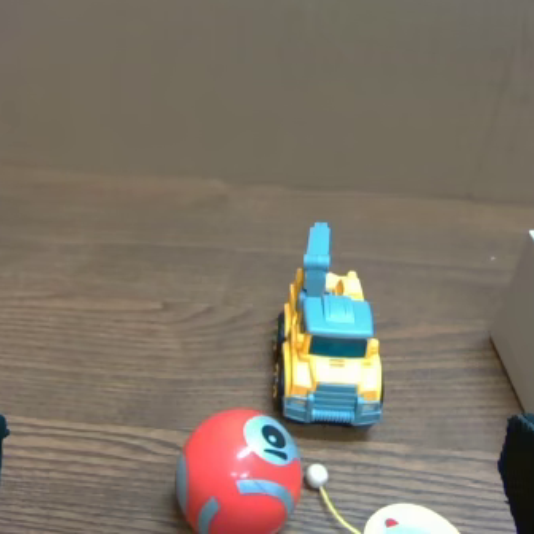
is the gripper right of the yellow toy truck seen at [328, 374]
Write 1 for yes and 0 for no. 0
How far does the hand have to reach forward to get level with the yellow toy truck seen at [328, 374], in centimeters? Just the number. 16
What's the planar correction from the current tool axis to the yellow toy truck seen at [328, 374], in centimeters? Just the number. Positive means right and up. [4, -12]
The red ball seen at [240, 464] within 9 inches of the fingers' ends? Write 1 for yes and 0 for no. 1
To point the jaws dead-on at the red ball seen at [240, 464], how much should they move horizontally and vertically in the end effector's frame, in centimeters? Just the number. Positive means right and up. [-1, -11]
